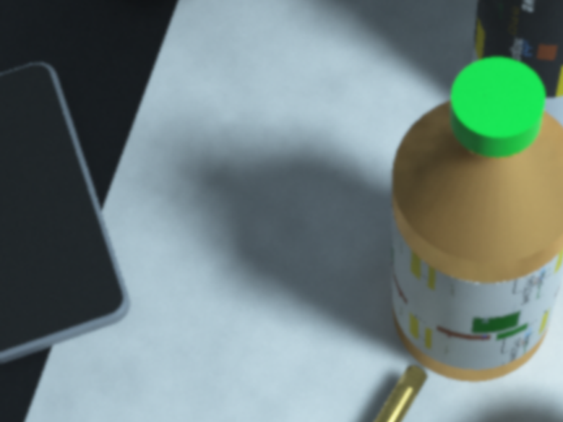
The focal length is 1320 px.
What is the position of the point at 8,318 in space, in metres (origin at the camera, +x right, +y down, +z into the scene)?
(-0.118, 0.047, 0.579)

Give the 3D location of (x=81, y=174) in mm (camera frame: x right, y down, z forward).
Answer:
(-91, -16, 609)

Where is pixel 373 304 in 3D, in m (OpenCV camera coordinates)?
(0.040, 0.041, 0.577)

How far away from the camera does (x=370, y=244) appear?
0.591m

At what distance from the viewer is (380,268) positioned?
1.919ft

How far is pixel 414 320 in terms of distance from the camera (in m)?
0.528

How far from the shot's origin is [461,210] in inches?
17.52

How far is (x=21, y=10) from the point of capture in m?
0.666

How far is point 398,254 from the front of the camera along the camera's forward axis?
0.498m

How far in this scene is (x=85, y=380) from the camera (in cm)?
57.1

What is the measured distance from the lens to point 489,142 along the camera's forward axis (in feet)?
1.374

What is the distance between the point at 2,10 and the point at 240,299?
0.201m

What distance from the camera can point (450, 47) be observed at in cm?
63.6
